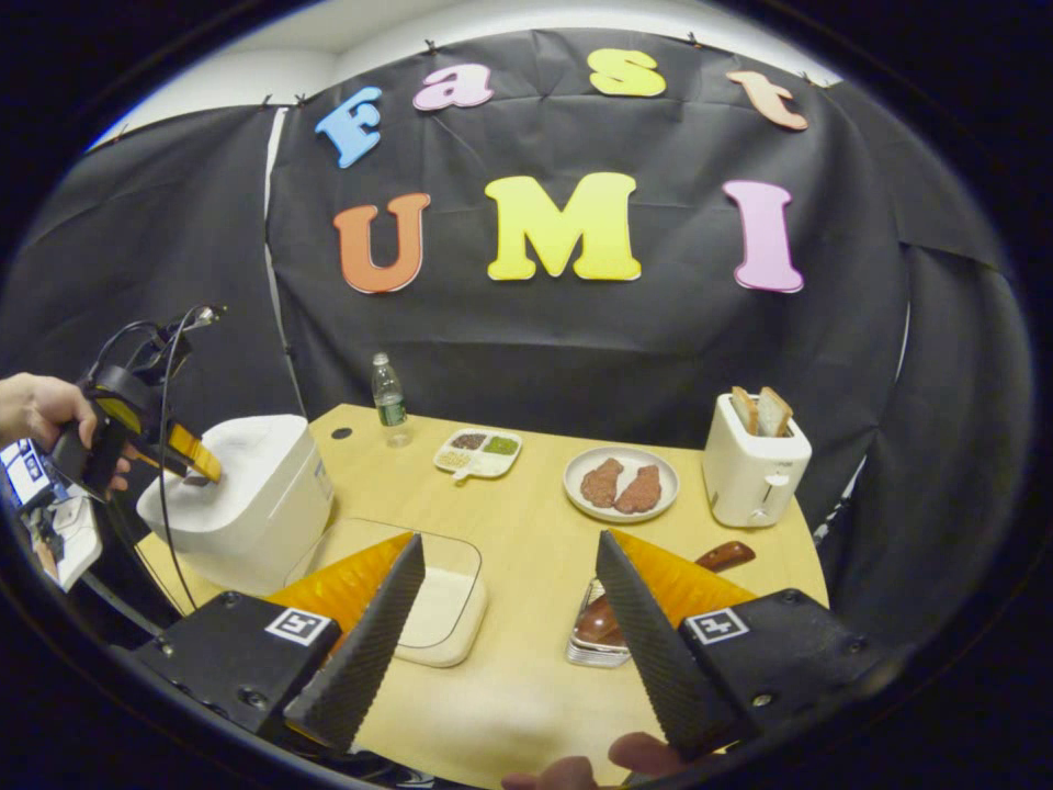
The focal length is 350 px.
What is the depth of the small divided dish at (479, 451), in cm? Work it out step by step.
True span ≈ 17.4 cm
Opposite edges: (436, 454), (517, 454)
Span in the image = 517 - 436 = 81 px
Distance = focal length × true span / span in the image = 350 × 17.4 / 81 = 75.2 cm
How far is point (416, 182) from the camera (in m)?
0.762
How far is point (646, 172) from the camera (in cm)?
60.6
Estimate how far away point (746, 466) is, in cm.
41.2
